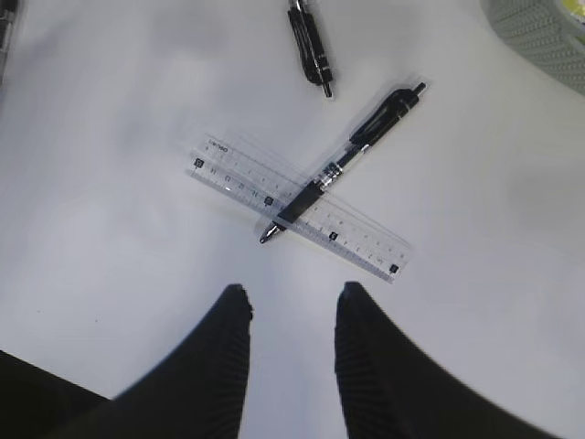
Q1. My fingers need to get to the pen holder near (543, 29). Left or right, up or down, forward or back, by how much each?
1. 13 cm to the right, then 6 cm down, then 13 cm forward 2. 13 cm to the left, then 6 cm up, then 13 cm forward 3. 13 cm to the left, then 6 cm down, then 13 cm forward 4. 13 cm to the right, then 6 cm up, then 13 cm forward
A1. 4

Q2. What is the current distance between the fingertips and the black pen near (397, 105)?
1. 7 cm 2. 32 cm 3. 12 cm 4. 20 cm
A2. 4

